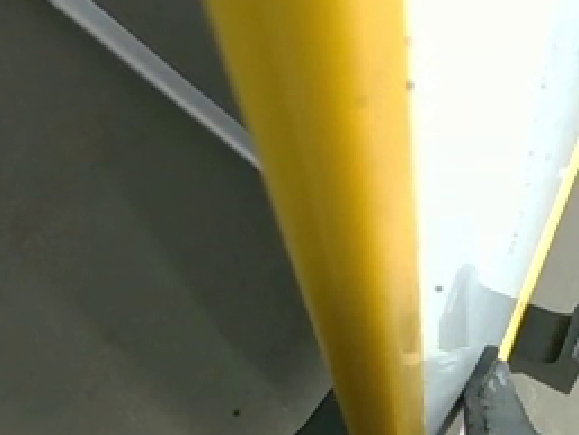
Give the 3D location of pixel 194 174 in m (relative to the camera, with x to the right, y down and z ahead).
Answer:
(-0.017, -0.008, 0.169)

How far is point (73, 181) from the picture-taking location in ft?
0.509

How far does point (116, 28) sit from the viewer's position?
15.8 cm

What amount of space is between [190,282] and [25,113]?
0.138 ft

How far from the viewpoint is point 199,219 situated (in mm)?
170

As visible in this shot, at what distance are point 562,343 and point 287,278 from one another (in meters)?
0.066

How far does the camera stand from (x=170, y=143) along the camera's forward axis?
16.6 cm

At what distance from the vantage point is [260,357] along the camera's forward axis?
179 millimetres

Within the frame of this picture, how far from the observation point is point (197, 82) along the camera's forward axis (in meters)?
0.169

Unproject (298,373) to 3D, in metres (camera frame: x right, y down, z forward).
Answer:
(0.002, 0.033, 0.185)

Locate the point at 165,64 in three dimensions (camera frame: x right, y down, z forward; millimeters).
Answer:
(-22, -27, 164)

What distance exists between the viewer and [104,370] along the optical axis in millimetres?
159

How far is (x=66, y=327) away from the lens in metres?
0.155

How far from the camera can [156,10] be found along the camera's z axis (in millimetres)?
164

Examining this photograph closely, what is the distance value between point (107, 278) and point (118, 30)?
0.141 ft
